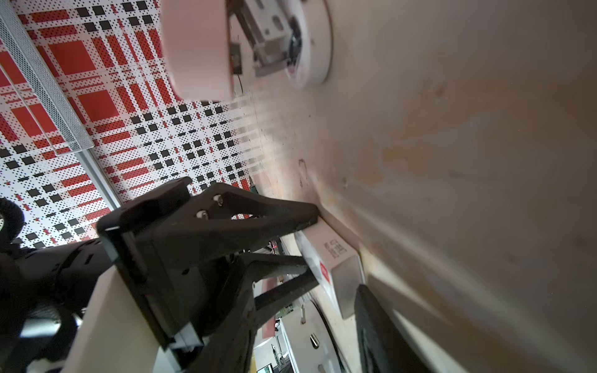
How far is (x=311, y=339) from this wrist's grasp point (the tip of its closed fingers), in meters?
0.173

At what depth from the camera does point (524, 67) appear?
0.027m

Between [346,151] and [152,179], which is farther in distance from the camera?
[152,179]

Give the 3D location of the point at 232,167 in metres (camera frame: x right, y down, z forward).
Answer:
(-0.262, -0.052, 0.779)

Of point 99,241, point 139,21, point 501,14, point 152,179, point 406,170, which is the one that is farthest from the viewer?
point 152,179

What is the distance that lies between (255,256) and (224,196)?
5.3 centimetres

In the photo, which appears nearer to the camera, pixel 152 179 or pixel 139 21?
pixel 139 21

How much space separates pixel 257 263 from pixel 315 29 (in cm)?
14.5

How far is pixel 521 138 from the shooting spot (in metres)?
0.030

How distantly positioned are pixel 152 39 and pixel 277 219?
760 millimetres

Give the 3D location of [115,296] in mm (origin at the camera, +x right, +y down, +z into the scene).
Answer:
(-85, 49, 95)

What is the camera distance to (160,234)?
98mm

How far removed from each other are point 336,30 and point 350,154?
35 mm

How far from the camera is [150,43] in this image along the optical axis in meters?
0.603

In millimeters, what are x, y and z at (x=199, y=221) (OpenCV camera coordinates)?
(-52, 19, 106)

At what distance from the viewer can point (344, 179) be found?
0.084 meters

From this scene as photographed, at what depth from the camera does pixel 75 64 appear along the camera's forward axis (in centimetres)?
55.6

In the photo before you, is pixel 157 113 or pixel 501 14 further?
pixel 157 113

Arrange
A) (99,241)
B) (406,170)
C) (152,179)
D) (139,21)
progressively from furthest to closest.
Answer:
(152,179) > (139,21) > (99,241) > (406,170)

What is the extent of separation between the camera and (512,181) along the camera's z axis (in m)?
0.032

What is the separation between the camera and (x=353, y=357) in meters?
0.172

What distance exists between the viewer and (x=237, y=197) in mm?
144

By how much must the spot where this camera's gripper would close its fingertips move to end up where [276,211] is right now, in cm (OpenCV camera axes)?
(-1.6, -3.3, 4.0)

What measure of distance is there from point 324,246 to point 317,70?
73mm

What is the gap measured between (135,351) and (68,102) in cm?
74.5

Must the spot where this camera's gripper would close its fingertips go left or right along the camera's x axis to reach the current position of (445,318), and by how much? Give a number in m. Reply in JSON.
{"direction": "right", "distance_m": 0.040}

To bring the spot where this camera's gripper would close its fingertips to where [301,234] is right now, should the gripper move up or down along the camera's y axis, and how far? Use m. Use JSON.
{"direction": "up", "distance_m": 0.022}
